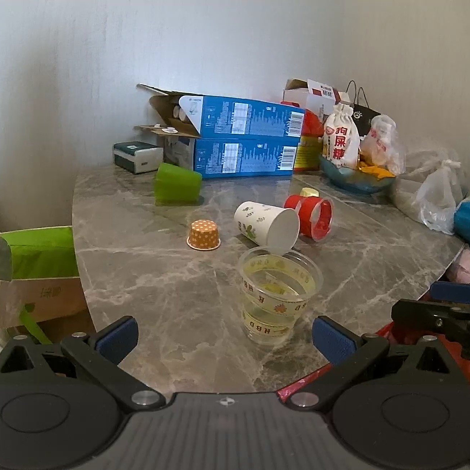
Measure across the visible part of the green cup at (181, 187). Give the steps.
Real size ≈ 8.6 cm
Edge pixels: (154, 183), (199, 190)
Size in the image = sqrt((199 - 154)^2 + (190 - 183)^2) = 46 px
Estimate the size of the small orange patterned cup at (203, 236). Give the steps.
Real size ≈ 4.6 cm
Edge pixels: (203, 219), (203, 250)
Size in the image = 250 - 219 = 31 px
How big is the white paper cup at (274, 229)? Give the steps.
Real size ≈ 9.5 cm
Edge pixels: (235, 222), (298, 234)
Size in the image = sqrt((298 - 235)^2 + (234 - 222)^2) = 64 px
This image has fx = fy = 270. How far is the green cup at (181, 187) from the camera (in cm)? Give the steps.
Distance from the camera = focal length * real size / size in the image = 270 * 8.6 / 46 = 50.5 cm
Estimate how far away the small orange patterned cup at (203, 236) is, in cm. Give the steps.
Distance from the camera = focal length * real size / size in the image = 270 * 4.6 / 31 = 40.1 cm
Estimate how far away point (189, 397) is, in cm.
6.1
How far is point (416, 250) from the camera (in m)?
0.449
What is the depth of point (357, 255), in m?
0.407
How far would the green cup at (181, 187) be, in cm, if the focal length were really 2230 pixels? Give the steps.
Distance from the camera = focal length * real size / size in the image = 2230 * 8.6 / 46 = 416.9 cm
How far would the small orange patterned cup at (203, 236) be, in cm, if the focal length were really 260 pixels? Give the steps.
Distance from the camera = focal length * real size / size in the image = 260 * 4.6 / 31 = 38.6 cm
